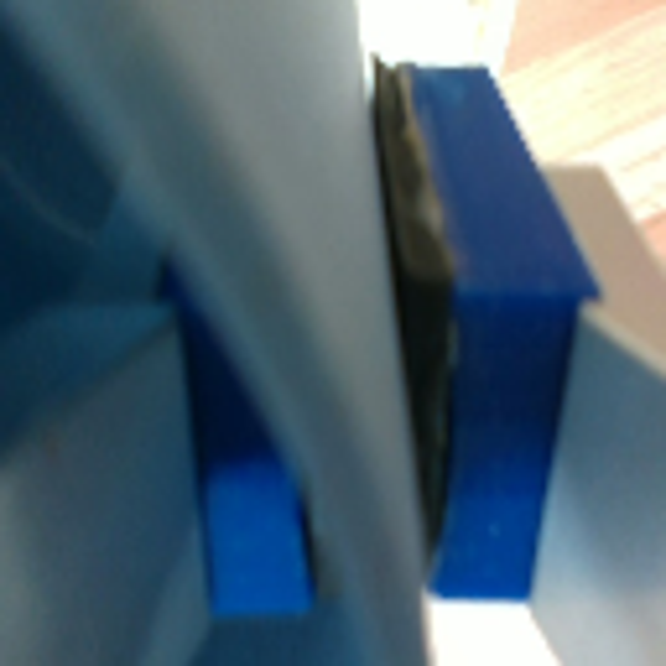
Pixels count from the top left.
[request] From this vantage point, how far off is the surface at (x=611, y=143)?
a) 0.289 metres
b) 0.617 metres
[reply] a
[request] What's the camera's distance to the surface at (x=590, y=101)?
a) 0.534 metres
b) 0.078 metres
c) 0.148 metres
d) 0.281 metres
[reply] d
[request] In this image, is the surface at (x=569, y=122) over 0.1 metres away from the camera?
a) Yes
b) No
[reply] a
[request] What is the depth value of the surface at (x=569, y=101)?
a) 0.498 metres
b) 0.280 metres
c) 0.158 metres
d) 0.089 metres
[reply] b
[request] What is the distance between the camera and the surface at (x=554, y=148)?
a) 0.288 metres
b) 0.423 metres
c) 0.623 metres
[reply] a
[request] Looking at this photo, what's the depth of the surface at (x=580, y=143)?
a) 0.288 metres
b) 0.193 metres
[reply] a
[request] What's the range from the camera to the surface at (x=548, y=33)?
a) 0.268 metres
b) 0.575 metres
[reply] a
